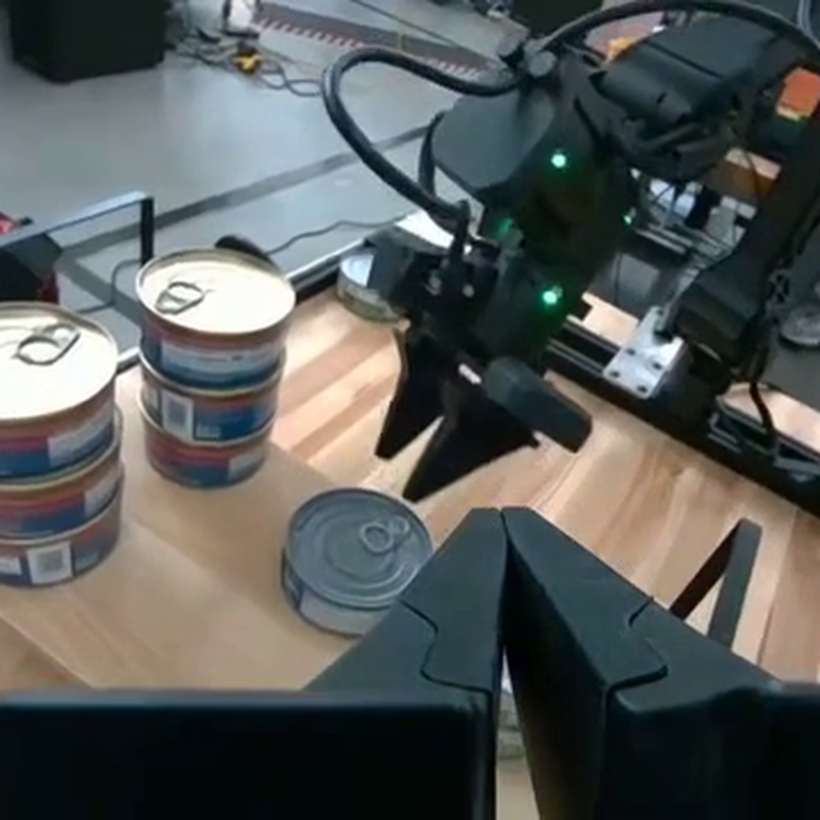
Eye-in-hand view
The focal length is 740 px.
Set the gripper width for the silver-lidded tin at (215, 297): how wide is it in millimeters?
77 millimeters.

